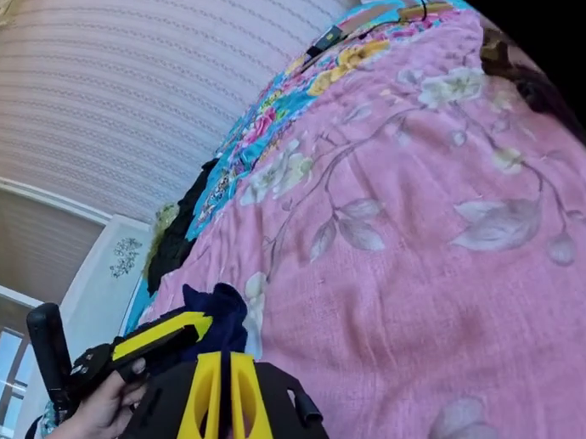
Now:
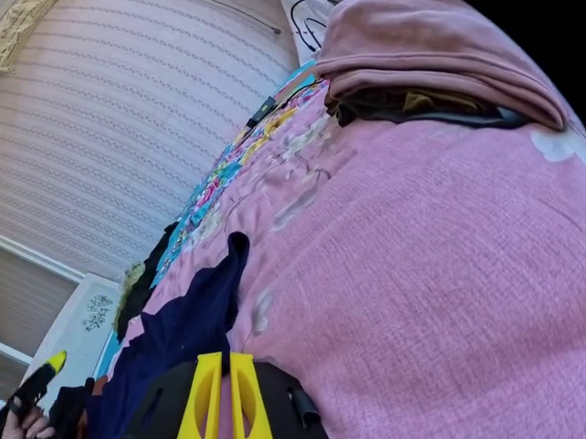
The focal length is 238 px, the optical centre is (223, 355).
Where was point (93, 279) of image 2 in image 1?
[121, 221]
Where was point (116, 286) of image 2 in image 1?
[147, 228]
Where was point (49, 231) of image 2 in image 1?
[71, 172]
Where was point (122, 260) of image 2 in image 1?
[153, 200]
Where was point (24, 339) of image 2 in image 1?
[50, 287]
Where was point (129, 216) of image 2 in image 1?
[160, 152]
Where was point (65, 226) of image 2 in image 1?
[88, 166]
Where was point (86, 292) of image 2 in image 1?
[113, 235]
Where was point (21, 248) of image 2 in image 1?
[42, 193]
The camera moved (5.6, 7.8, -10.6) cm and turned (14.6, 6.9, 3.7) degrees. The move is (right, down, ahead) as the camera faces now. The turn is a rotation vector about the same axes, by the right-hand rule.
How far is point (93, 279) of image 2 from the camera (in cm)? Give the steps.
Match in image 1: (121, 221)
Lens distortion: too large to triangulate
Depth: about 194.2 cm
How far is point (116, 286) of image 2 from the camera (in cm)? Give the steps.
Match in image 1: (147, 228)
Lens distortion: too large to triangulate
Depth: about 202.5 cm
